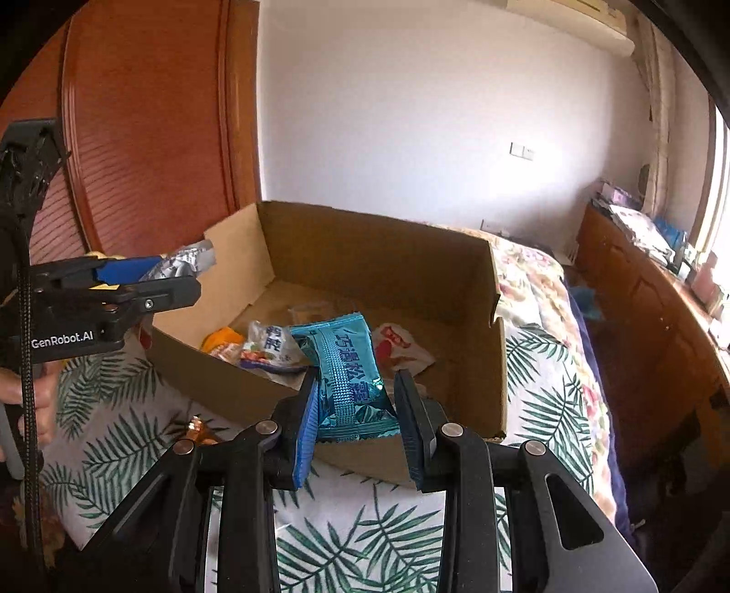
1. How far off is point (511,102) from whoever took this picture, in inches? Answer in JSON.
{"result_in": 49.4}
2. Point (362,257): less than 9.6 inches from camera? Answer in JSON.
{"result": false}
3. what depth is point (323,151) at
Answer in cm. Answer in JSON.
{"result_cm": 186.6}
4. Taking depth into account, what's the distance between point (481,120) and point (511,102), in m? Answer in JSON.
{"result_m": 0.256}
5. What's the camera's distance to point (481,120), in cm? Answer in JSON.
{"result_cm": 140.6}
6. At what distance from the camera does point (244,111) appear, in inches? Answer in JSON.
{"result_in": 63.1}
